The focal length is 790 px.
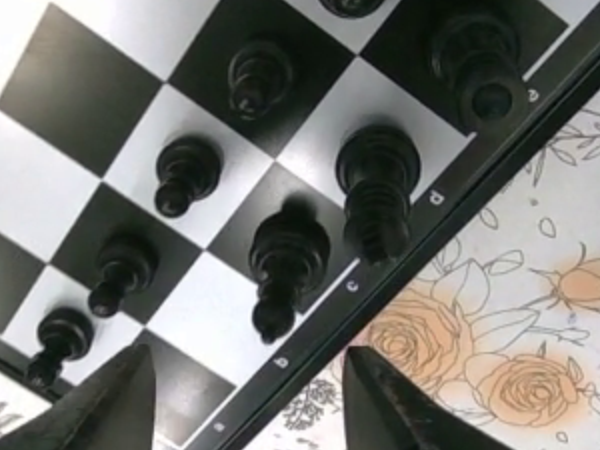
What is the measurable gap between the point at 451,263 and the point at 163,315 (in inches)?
3.15

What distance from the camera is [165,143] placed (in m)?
0.190

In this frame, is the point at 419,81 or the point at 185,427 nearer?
the point at 419,81

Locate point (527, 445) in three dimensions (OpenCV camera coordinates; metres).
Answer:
(0.070, 0.068, 0.242)

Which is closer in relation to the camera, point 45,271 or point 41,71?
point 41,71

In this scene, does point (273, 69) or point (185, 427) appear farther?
point (185, 427)

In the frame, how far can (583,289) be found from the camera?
216 millimetres

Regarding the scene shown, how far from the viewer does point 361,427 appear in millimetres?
134

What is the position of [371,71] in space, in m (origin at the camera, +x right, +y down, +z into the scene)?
(0.016, -0.034, 0.177)

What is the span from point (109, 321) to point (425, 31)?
114 mm

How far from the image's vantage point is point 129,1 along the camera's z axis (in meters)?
0.175

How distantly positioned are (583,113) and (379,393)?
10.8 cm

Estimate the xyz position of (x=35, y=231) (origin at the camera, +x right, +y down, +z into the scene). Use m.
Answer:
(-0.070, 0.002, 0.204)

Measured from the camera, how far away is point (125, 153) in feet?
0.629

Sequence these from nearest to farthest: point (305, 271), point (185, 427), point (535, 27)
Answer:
point (535, 27)
point (305, 271)
point (185, 427)

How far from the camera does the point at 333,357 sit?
21.5cm

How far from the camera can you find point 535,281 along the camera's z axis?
0.710 feet

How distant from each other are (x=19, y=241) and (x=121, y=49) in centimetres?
6.2

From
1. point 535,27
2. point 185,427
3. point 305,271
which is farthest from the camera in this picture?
point 185,427

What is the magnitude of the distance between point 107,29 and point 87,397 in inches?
3.76

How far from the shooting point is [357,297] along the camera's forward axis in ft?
0.669

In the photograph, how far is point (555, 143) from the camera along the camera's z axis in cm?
19.9

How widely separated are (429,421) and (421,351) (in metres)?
0.127
